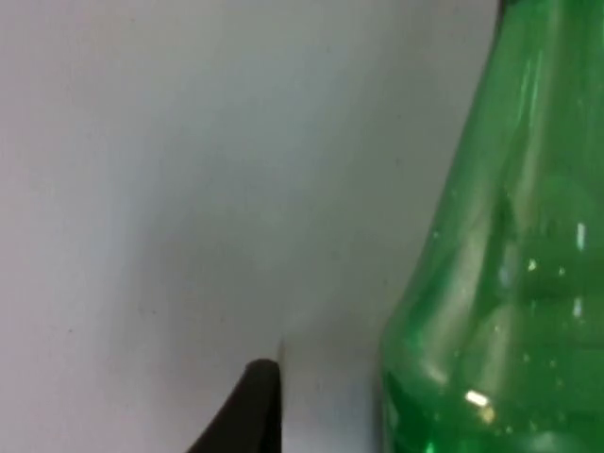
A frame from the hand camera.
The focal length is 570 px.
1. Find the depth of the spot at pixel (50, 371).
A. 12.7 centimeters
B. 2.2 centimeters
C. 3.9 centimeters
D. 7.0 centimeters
A
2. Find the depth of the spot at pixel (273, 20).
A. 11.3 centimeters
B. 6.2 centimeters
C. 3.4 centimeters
A
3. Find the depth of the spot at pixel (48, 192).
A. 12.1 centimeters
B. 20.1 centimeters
A
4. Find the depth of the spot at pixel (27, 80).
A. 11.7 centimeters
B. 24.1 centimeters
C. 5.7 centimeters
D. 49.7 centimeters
A
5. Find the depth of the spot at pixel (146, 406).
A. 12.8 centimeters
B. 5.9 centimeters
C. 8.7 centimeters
A
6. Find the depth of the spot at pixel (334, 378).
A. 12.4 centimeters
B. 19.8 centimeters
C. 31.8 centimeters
A
